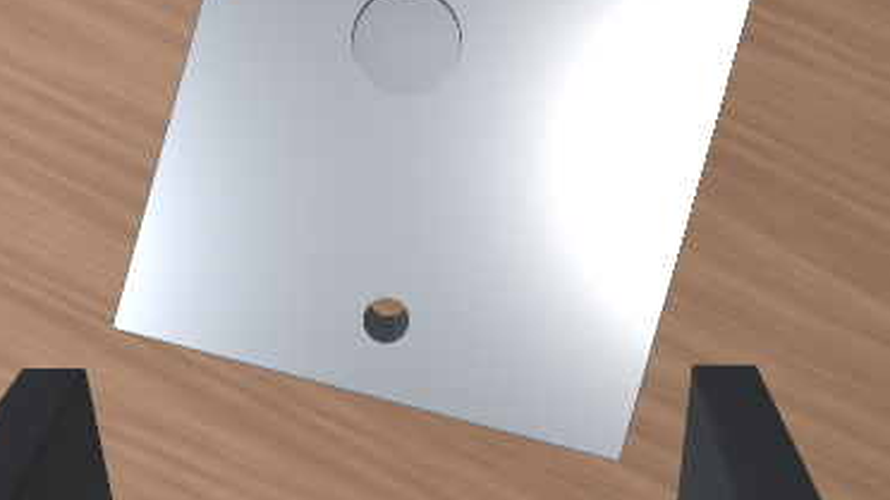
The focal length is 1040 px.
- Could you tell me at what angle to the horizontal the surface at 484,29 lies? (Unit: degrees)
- 0°
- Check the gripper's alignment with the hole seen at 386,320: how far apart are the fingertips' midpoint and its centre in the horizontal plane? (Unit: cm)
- 0.5 centimetres
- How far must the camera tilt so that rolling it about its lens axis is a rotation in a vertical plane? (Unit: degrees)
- 84°
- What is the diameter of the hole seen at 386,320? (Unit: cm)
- 0.9 centimetres
